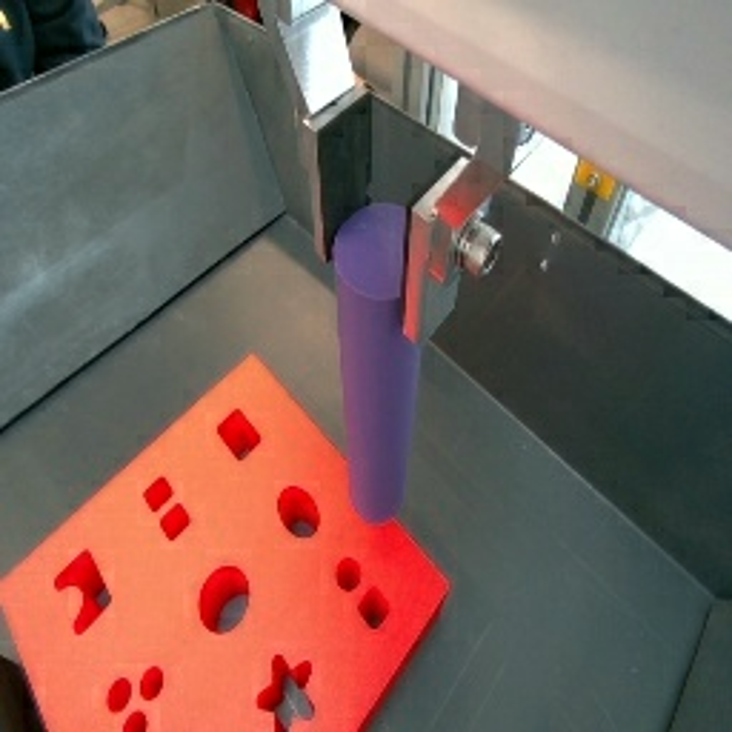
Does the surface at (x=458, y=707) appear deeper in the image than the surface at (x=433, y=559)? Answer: no
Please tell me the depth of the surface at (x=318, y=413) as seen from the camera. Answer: 17 inches
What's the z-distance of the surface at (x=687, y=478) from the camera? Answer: 13 inches
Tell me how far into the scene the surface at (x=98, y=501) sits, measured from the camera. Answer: 13 inches
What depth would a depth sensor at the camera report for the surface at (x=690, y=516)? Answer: 13 inches
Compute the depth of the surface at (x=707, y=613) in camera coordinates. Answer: 14 inches
